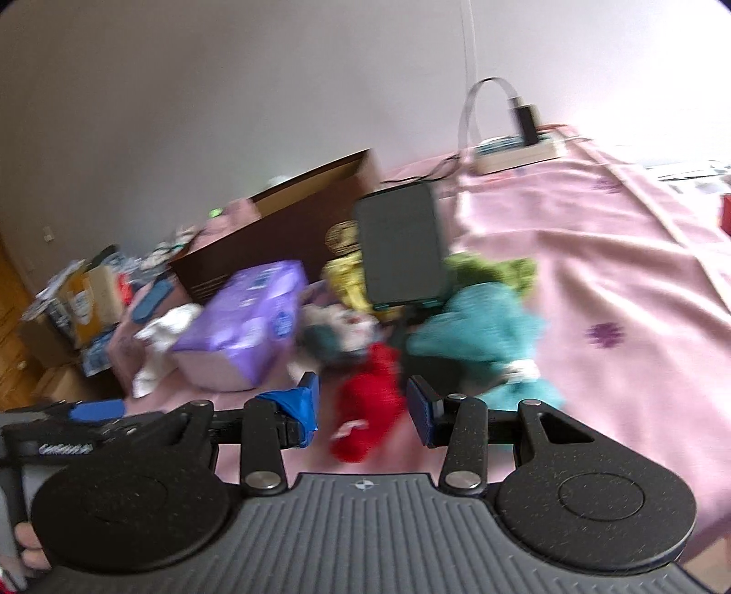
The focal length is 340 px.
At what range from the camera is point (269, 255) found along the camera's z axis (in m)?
0.414

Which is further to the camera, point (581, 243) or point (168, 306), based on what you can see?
point (168, 306)

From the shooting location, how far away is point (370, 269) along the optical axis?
24.7cm

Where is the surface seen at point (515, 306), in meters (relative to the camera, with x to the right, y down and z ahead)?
(0.103, 0.006, 0.217)

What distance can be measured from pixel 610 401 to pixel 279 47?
0.897 metres

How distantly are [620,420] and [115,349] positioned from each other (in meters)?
0.923

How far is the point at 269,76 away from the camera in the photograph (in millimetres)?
692

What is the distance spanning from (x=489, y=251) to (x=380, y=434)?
219 mm

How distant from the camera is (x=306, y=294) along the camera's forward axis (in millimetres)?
401

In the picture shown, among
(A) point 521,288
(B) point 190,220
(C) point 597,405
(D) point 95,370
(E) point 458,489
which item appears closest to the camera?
(E) point 458,489

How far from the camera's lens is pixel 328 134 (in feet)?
2.518

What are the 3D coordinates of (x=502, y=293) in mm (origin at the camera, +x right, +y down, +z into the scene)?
(95, -3, 221)

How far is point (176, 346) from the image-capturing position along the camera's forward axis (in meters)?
0.309

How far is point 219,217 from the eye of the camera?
47.4 cm

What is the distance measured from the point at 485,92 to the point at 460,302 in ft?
2.170

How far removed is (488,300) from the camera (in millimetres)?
218

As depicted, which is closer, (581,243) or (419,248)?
(419,248)

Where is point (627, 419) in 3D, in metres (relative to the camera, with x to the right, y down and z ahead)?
(0.152, 0.071, 0.143)

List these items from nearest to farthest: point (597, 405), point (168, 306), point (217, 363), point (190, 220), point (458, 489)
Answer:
point (458, 489) < point (597, 405) < point (217, 363) < point (168, 306) < point (190, 220)

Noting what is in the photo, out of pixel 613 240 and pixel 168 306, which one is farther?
pixel 168 306

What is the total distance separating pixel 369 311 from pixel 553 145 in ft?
1.451

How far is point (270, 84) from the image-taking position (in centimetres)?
70.6

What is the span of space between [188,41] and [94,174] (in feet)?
2.184
